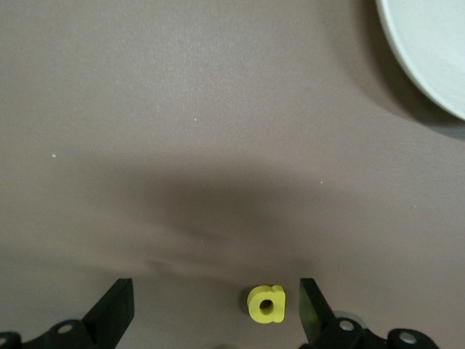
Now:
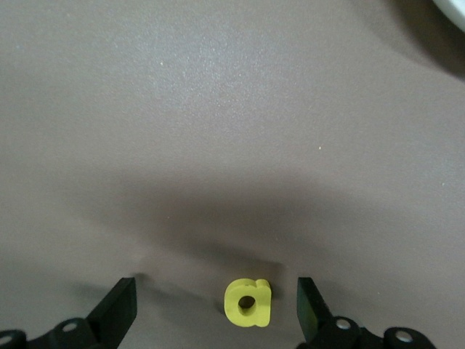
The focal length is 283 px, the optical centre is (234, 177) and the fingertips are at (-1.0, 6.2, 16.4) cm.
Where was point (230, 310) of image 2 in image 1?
[253, 311]
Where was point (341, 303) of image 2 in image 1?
[344, 304]
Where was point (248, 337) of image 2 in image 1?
[268, 330]
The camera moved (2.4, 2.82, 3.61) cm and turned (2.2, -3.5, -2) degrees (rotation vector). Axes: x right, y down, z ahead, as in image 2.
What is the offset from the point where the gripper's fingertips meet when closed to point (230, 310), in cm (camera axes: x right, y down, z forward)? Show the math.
Match in image 1: (253, 311)
Lens distortion: small
Corrected for the turn = (253, 311) rotated by (-2.2, 3.5, 2) degrees = (266, 326)
Parallax in x = 266 - 230 = 36 px
Pixels from centre = 266 - 234 = 32 px
Depth = (focal length * move right - pixels from centre * move ahead) / parallax = (283 * 2.4 - 32 * 3.61) / 36 = (679.2 - 115.52) / 36 = 563.68 / 36 = 15.7 cm
Right of the camera = (x - centre x) * depth / focal length = (230 - 234) * 15.7 / 283 = -0.2 cm
Down from the camera = (y - centre y) * depth / focal length = (310 - 177) * 15.7 / 283 = 7.4 cm
From the fingertips = (right, down, depth) - fingertips = (-0.2, 7.4, 15.7) - (-1.0, 6.2, 16.4) = (0.8, 1.2, -0.7) cm
Is that point where the fingertips would close? maybe
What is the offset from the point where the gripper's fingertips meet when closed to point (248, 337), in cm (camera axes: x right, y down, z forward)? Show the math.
Match in image 1: (268, 330)
Lens distortion: small
Corrected for the turn = (268, 330) rotated by (-2.2, 3.5, 2) degrees = (281, 347)
Parallax in x = 281 - 248 = 33 px
Pixels from centre = 281 - 234 = 47 px
Depth = (focal length * move right - pixels from centre * move ahead) / parallax = (283 * 2.4 - 47 * 3.61) / 33 = (679.2 - 169.67) / 33 = 509.53 / 33 = 15.4 cm
Right of the camera = (x - centre x) * depth / focal length = (248 - 234) * 15.4 / 283 = 0.8 cm
Down from the camera = (y - centre y) * depth / focal length = (337 - 177) * 15.4 / 283 = 8.7 cm
From the fingertips = (right, down, depth) - fingertips = (0.8, 8.7, 15.4) - (-1.0, 6.2, 16.4) = (1.8, 2.5, -1.0) cm
Is that point where the fingertips would close? no
